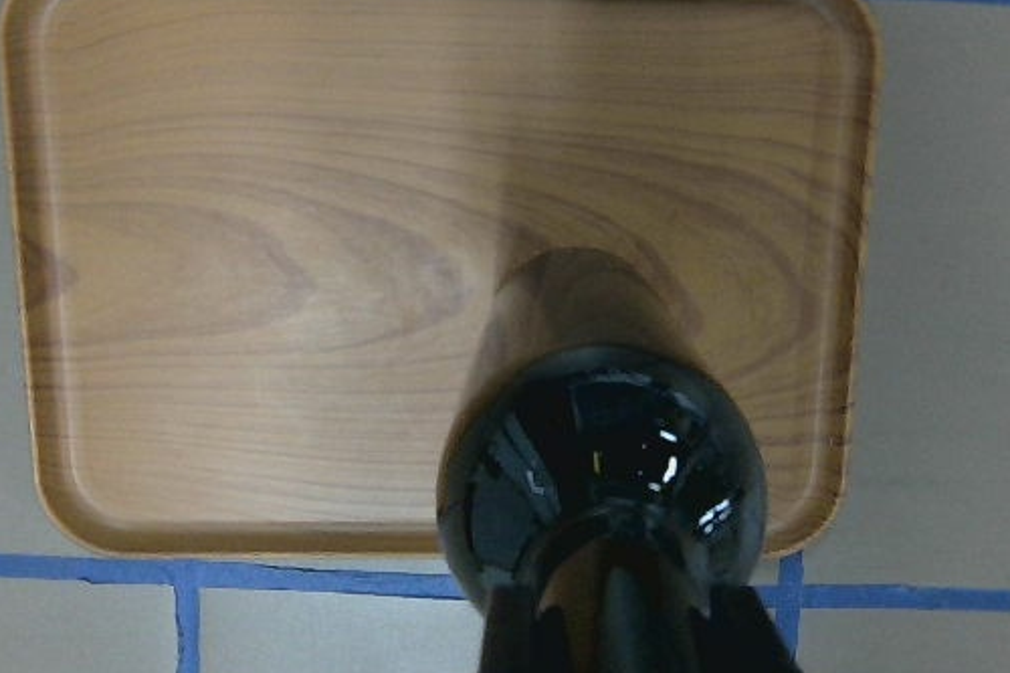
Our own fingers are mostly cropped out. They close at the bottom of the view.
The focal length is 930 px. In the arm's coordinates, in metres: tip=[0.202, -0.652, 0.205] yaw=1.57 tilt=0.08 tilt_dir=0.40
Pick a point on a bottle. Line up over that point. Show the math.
Bottle: pixel (607, 477)
Spot straight below the gripper: (567, 365)
Gap right in the picture ≈ 0.000 m
Gap up in the picture ≈ 0.021 m (measured in the arm's xy plane; from this camera angle, the point appears below the landing spot)
Picture right, in the arm's axes = (cos(yaw), sin(yaw)) = (cos(1.57), sin(1.57)) = (0.001, 1.000)
Picture up, in the arm's axes = (-sin(yaw), cos(yaw)) = (-1.000, 0.001)
Move = gap right · picture right + gap up · picture up = 0.000 · (0.001, 1.000) + 0.021 · (-1.000, 0.001) = (-0.021, 0.000) m
New position = tip + move = (0.202, -0.652) + (-0.021, 0.000) = (0.181, -0.652) m
Distance to move = √((-0.021)² + 0.000²) = 0.021 m
Lined up before moving (within 0.02 m)? 0.021 ≥ 0.02, so no
